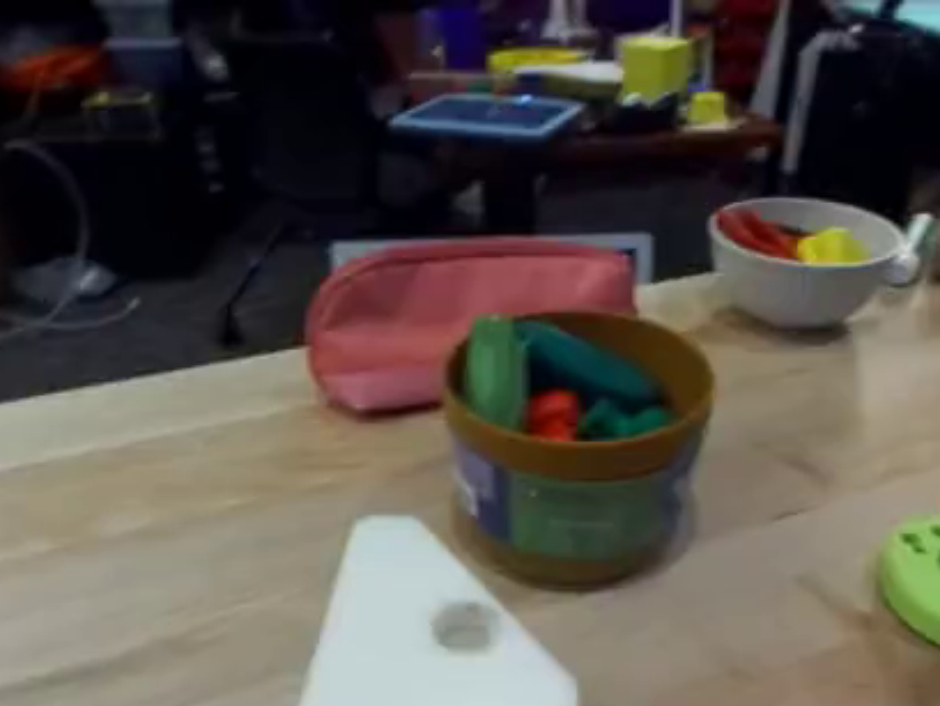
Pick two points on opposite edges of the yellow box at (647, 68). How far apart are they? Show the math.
True size ≈ 13.1 cm
Edges: (623, 68), (690, 68)
Size in pixels = 690 − 623 = 67 px
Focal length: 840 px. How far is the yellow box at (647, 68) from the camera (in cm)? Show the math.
Distance from the camera = focal length × true size / size in pixels = 840 × 13.1 / 67 = 164.2 cm
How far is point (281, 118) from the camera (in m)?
2.09
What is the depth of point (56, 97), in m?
3.08
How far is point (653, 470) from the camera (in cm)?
38.7
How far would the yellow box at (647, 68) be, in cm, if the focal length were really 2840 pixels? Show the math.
Distance from the camera = focal length × true size / size in pixels = 2840 × 13.1 / 67 = 555.3 cm
